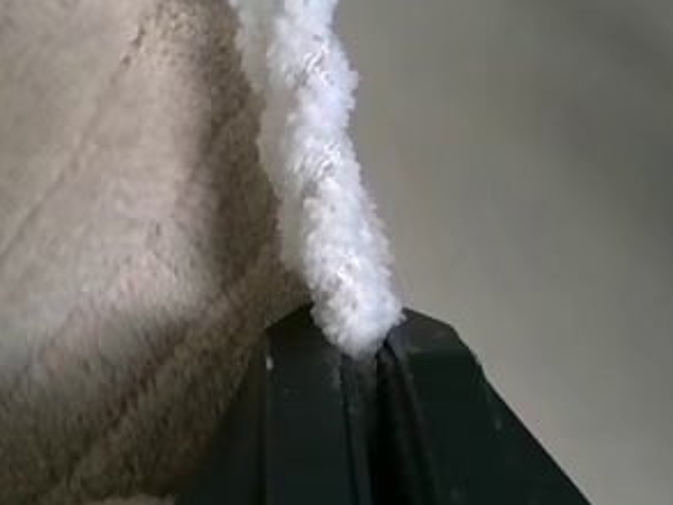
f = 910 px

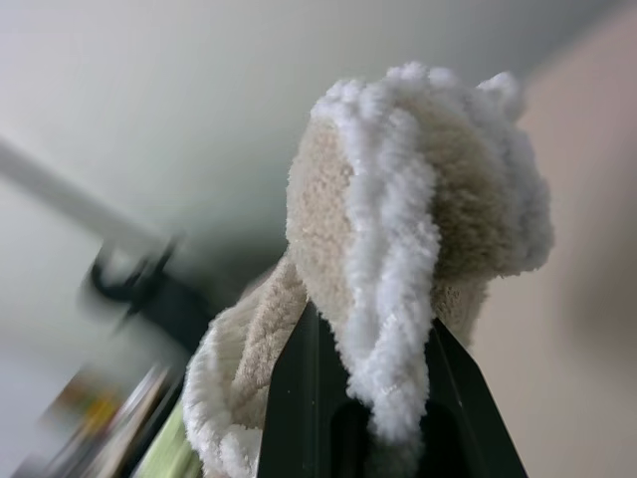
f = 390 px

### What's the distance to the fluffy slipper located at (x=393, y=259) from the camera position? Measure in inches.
2.3

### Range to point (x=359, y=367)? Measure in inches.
2.3

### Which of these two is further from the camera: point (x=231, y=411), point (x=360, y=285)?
point (x=231, y=411)

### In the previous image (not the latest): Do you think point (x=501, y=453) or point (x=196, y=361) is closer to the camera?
point (x=501, y=453)

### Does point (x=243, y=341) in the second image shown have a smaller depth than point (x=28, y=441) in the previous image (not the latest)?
nope

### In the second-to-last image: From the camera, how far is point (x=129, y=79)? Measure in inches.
3.6

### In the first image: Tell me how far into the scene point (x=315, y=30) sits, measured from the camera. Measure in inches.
3.4

